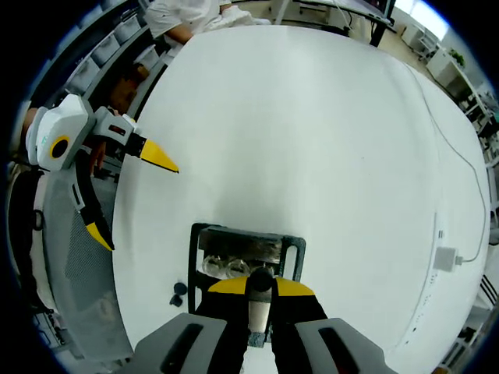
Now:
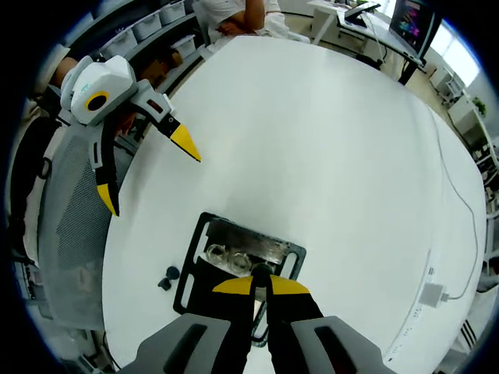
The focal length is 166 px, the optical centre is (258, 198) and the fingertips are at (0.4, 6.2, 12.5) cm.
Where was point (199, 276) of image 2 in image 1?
[204, 287]
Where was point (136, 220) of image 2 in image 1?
[134, 248]
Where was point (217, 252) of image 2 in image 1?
[214, 263]
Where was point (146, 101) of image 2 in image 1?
[108, 128]
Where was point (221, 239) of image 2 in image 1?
[215, 250]
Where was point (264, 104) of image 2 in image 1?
[233, 97]
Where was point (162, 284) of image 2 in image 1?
[173, 302]
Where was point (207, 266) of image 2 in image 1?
[208, 278]
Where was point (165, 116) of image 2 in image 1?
[130, 137]
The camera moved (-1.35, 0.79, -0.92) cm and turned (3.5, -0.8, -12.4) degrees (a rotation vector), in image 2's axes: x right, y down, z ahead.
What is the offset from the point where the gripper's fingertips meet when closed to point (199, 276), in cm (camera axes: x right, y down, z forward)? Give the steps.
Same point in image 1: (204, 287)
Lens distortion: too large to triangulate
Depth: about 14.9 cm
Right of the camera: about -6.1 cm
Down from the camera: about 8.0 cm
From the fingertips = (right, down, depth) - fingertips = (-6.1, 8.0, 14.9) - (0.4, 6.2, 12.5) = (-6.5, 1.8, 2.4) cm
Between the fingers? no
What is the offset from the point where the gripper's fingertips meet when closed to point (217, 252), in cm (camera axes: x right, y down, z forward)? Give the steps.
Same point in image 1: (214, 263)
Lens distortion: too large to triangulate
Depth: about 14.7 cm
Right of the camera: about -3.9 cm
Down from the camera: about 5.2 cm
From the fingertips = (right, down, depth) - fingertips = (-3.9, 5.2, 14.7) - (0.4, 6.2, 12.5) = (-4.3, -1.0, 2.2) cm
Between the fingers? no
